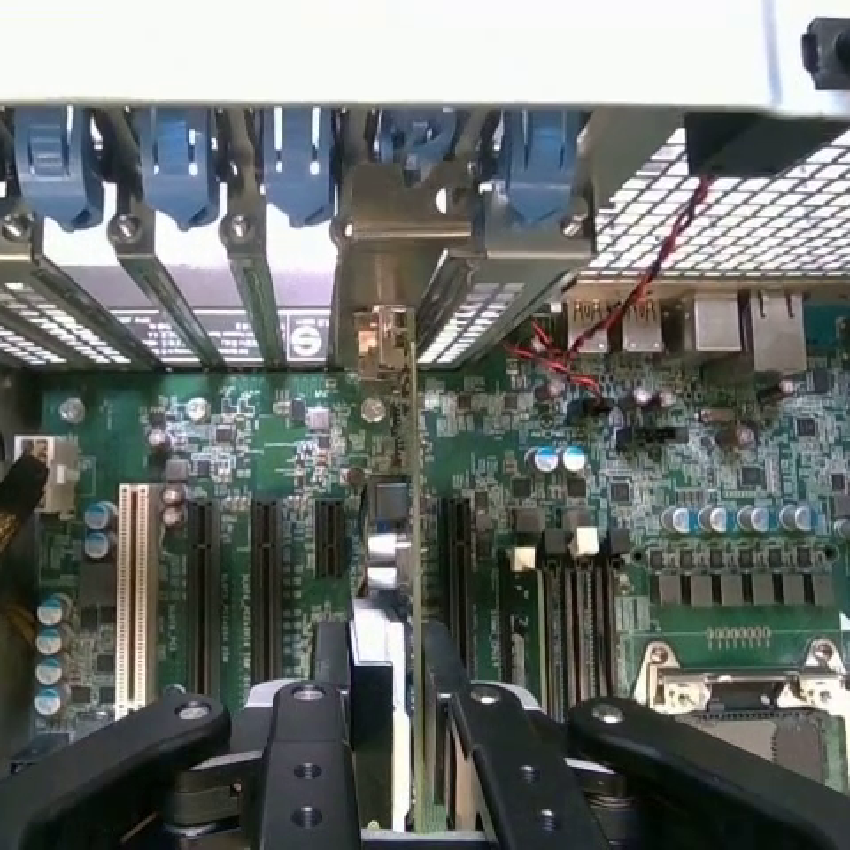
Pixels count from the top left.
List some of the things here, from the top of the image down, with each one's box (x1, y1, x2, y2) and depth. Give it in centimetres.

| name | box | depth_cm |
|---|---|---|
| blue plastic latch | [14, 108, 104, 230] | 11.2 |
| blue plastic latch | [133, 108, 220, 230] | 11.4 |
| blue plastic latch | [262, 108, 335, 227] | 11.2 |
| blue plastic latch | [499, 110, 581, 227] | 11.3 |
| blue plastic latch | [377, 110, 457, 174] | 11.7 |
| cylindrical capacitor | [524, 446, 560, 475] | 22.6 |
| black expansion slot | [437, 498, 475, 676] | 22.4 |
| black expansion slot | [250, 499, 283, 684] | 22.1 |
| black expansion slot | [186, 501, 223, 698] | 22.4 |
| cylindrical capacitor | [83, 501, 117, 531] | 22.3 |
| cylindrical capacitor | [779, 505, 813, 533] | 22.8 |
| cylindrical capacitor | [737, 506, 770, 533] | 22.6 |
| cylindrical capacitor | [661, 506, 691, 535] | 22.7 |
| cylindrical capacitor | [698, 506, 728, 535] | 22.6 |
| cylindrical capacitor | [35, 593, 73, 627] | 21.9 |
| cylindrical capacitor | [34, 684, 69, 719] | 21.5 |

